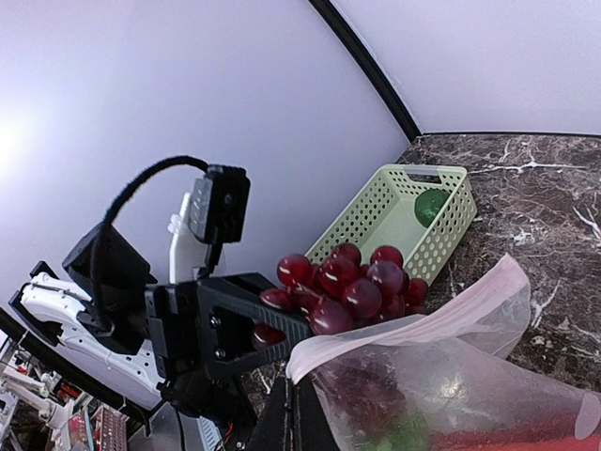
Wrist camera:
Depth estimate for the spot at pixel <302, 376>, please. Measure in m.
Roughly 0.087 meters from the viewpoint.

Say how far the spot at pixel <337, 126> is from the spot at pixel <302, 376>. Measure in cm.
71.2 centimeters or so.

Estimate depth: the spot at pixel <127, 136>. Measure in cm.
I'd say 55.0 centimeters.

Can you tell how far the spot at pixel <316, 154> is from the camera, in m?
I'd say 0.722 meters.

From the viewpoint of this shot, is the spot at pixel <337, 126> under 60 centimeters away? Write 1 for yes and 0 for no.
0

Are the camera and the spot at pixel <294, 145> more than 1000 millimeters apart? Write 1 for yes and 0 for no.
0

